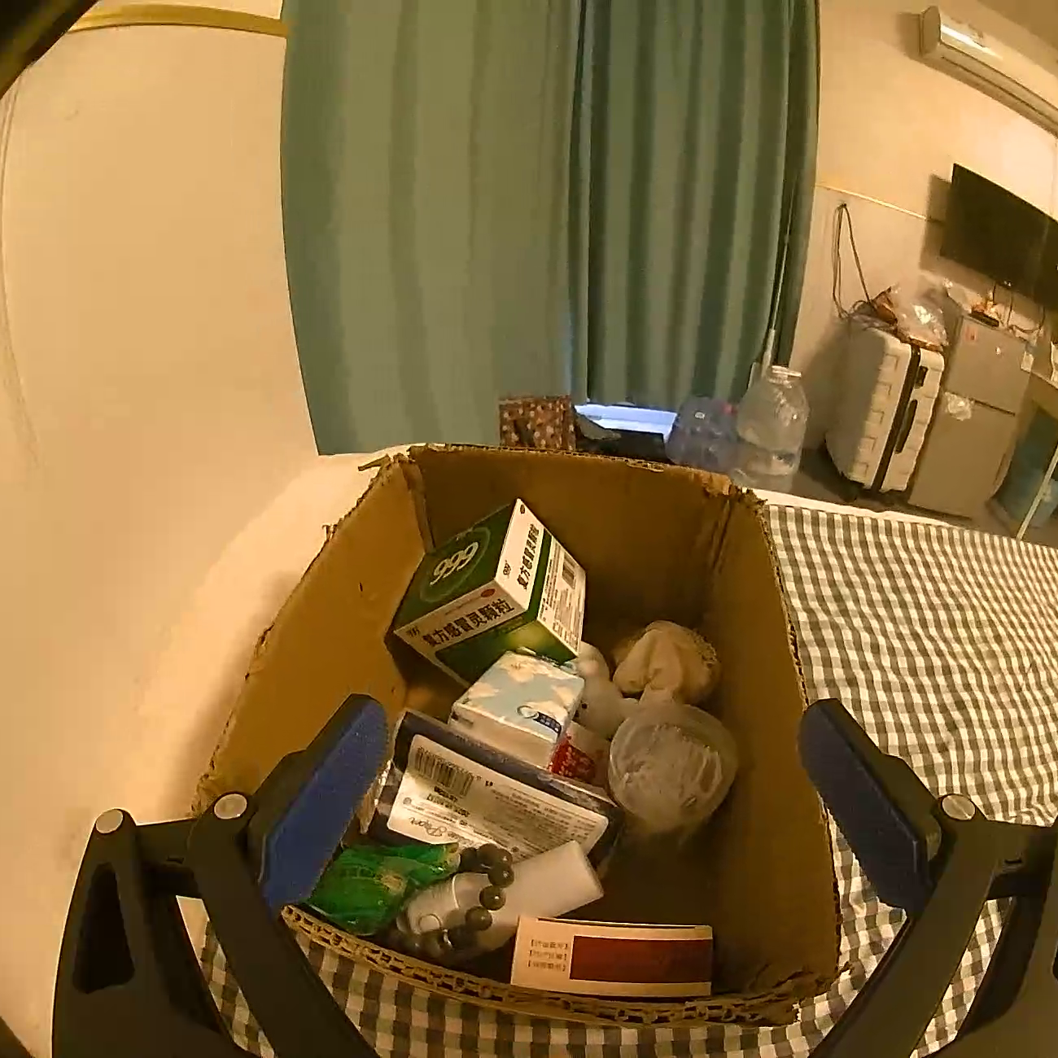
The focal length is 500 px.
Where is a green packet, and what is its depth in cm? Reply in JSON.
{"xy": [365, 887], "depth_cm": 15.9}
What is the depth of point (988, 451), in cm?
142.4
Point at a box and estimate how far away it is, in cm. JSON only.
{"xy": [500, 585], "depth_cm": 24.5}
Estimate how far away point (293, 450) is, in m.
0.46
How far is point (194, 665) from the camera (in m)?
0.30
